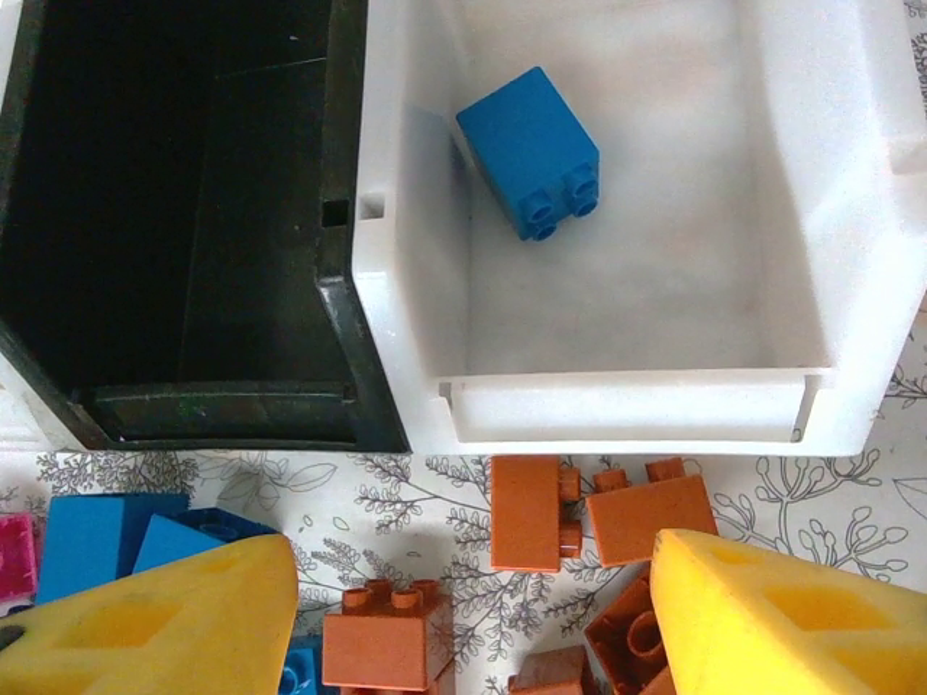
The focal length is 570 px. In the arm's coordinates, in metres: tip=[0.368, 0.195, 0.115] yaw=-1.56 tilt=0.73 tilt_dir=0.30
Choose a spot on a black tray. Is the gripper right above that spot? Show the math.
Black tray: at (217, 413)
Where the gripper would land: (534, 535)
Gap right in the picture: about -0.097 m
Gap up in the picture: about 0.037 m
Picture right, in the arm's axes = (cos(yaw), sin(yaw)) = (cos(-1.56), sin(-1.56)) = (0.011, -1.000)
Picture up, in the arm's axes = (-sin(yaw), cos(yaw)) = (1.000, 0.011)
Move = gap right * picture right + gap up * picture up = -0.097 * (0.011, -1.000) + 0.037 * (1.000, 0.011) = (0.036, 0.097) m
Goal = tip + move = (0.368, 0.195) + (0.036, 0.097) = (0.404, 0.292) m
Length of the move = sqrt(0.036^2 + 0.097^2) = 0.103 m
Lined up (within 0.02 m)? 0.103 >= 0.02, so no
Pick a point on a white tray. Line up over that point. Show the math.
White tray: at (623, 413)
Where the gripper would land: (534, 535)
Gap right in the picture: about 0.026 m
Gap up in the picture: about 0.032 m
Picture right, in the arm's axes = (cos(yaw), sin(yaw)) = (cos(-1.56), sin(-1.56)) = (0.011, -1.000)
Picture up, in the arm's axes = (-sin(yaw), cos(yaw)) = (1.000, 0.011)
Move = gap right * picture right + gap up * picture up = 0.026 * (0.011, -1.000) + 0.032 * (1.000, 0.011) = (0.032, -0.026) m
Goal = tip + move = (0.368, 0.195) + (0.032, -0.026) = (0.400, 0.169) m
Length of the move = sqrt(0.032^2 + (-0.026)^2) = 0.041 m
Lined up already (within 0.02 m)? 0.041 >= 0.02, so no
